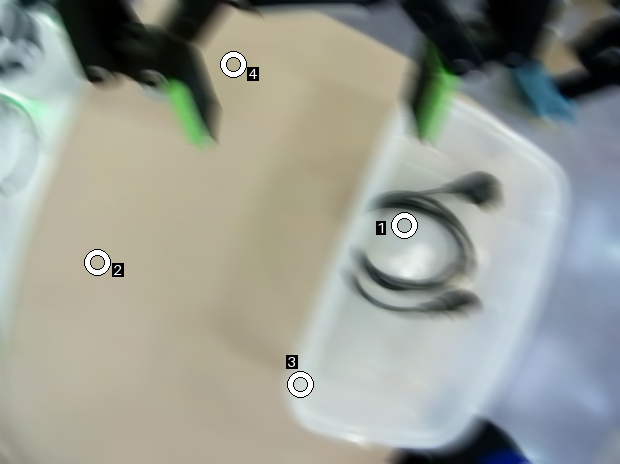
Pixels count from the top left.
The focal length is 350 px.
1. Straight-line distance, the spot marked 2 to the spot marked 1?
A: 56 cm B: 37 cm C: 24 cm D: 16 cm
B: 37 cm
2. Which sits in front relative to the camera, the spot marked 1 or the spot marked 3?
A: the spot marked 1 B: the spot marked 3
B: the spot marked 3
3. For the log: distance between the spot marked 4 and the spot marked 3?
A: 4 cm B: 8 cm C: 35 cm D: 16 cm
C: 35 cm
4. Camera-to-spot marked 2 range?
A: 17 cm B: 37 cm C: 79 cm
B: 37 cm
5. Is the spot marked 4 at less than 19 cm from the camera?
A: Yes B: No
B: No
